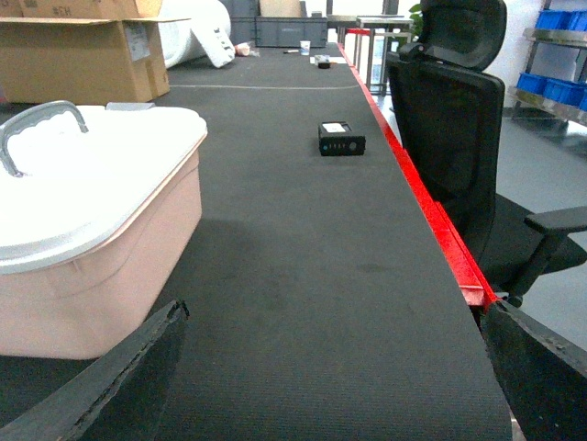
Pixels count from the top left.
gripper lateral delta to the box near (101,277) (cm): left 16.6
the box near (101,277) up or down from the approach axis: down
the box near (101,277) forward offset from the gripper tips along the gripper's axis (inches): 5.9
